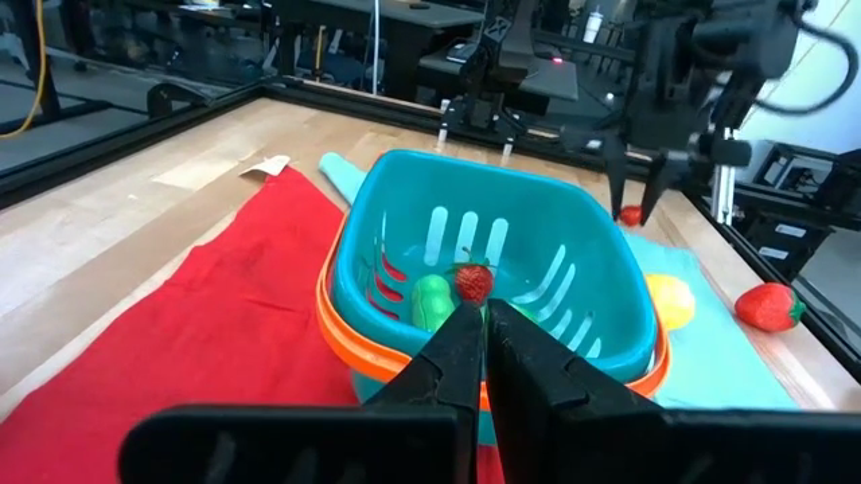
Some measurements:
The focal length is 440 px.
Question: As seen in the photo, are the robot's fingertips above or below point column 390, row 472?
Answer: Above

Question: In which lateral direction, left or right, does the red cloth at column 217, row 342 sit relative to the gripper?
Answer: Left

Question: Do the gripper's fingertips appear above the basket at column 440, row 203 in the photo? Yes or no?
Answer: No

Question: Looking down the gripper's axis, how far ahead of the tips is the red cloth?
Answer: 5.0 inches

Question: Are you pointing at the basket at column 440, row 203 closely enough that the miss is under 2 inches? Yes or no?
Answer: Yes

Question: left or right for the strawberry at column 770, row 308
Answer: Right

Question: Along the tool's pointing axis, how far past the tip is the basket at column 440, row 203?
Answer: 10.4 inches

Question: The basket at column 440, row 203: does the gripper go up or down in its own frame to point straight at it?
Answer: Down

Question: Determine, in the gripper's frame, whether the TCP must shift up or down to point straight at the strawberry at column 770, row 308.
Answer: Down

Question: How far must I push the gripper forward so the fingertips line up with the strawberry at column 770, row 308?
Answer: 9.6 inches

